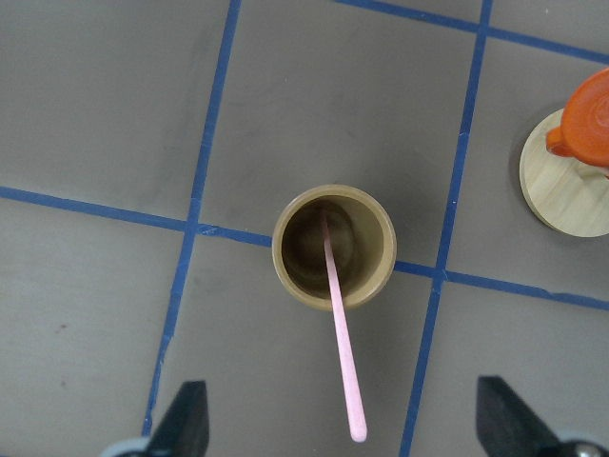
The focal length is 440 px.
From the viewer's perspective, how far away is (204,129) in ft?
1.336

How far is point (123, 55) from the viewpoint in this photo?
40.3 cm

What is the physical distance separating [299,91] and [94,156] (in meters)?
0.196

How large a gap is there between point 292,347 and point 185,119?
0.232 meters

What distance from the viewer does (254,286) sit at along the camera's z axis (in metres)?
0.409

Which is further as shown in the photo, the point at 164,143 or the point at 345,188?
the point at 164,143

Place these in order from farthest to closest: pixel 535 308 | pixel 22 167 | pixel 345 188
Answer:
pixel 535 308
pixel 22 167
pixel 345 188

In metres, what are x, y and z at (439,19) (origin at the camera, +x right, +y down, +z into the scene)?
(0.127, -0.199, 0.422)

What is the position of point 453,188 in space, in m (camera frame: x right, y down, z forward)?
(0.140, -0.039, 0.421)

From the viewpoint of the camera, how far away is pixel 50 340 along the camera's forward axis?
0.397 meters

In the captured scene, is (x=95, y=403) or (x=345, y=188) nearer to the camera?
(x=345, y=188)

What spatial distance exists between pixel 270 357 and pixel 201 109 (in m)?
0.238

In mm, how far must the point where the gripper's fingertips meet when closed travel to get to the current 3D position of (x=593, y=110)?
253

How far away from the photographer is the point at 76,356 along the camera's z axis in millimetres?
398

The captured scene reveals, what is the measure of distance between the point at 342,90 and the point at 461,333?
256 mm

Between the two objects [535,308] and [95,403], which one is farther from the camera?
[535,308]

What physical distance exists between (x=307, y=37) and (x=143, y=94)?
161 millimetres

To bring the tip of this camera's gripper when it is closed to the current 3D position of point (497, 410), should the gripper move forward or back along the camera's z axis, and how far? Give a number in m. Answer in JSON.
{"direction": "back", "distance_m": 0.030}

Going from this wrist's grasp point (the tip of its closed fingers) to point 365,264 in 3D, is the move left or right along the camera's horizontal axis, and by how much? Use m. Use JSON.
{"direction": "right", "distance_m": 0.033}

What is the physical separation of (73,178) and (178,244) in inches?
4.36

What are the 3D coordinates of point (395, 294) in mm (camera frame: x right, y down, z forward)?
(84, 62, 417)

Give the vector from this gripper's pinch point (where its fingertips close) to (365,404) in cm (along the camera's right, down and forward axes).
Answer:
(4.4, 10.7, 25.5)

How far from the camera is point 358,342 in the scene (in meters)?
0.415

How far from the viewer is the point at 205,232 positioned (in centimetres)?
40.6

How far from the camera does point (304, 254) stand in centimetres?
40.0

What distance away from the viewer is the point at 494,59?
42.5 cm

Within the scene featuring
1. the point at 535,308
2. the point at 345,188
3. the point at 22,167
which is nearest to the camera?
the point at 345,188
